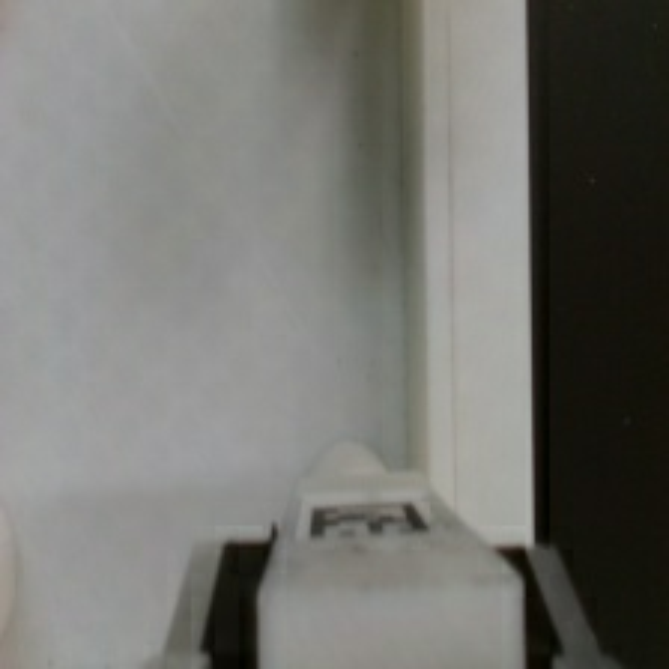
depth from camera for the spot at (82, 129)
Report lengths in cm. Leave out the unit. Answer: 14
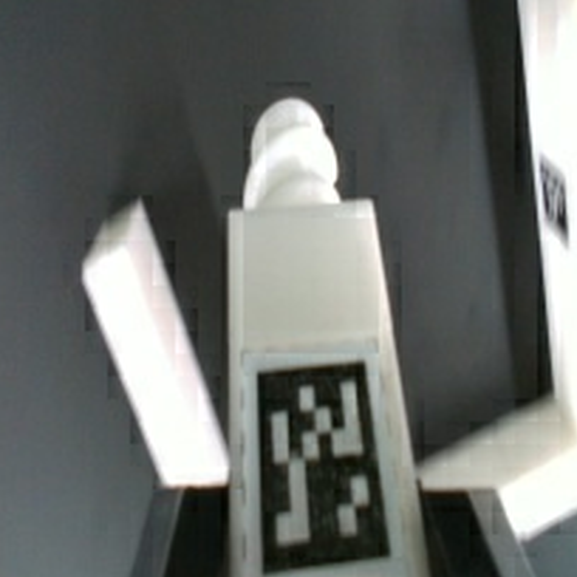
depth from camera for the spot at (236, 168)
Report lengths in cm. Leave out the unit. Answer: 22
